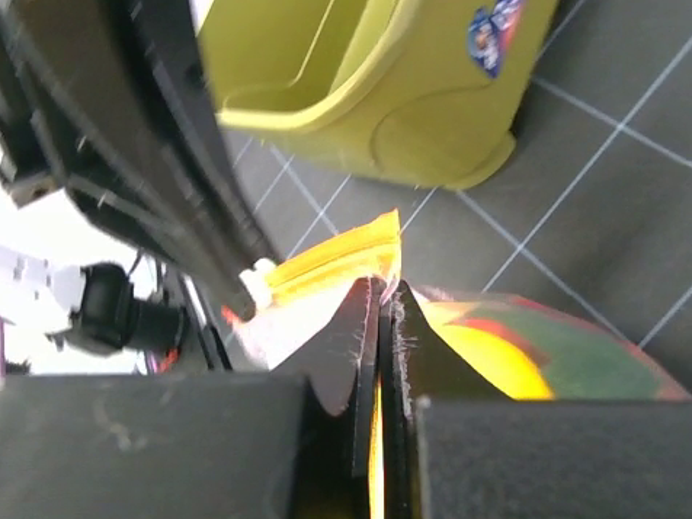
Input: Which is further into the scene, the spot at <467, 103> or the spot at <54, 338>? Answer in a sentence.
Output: I think the spot at <54, 338>.
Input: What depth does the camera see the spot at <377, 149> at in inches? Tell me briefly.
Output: 15.0 in, roughly.
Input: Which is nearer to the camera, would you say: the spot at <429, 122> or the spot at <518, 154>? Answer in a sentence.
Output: The spot at <429, 122> sits closer.
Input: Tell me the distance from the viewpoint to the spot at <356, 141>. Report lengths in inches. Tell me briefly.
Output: Maybe 14.4 in.
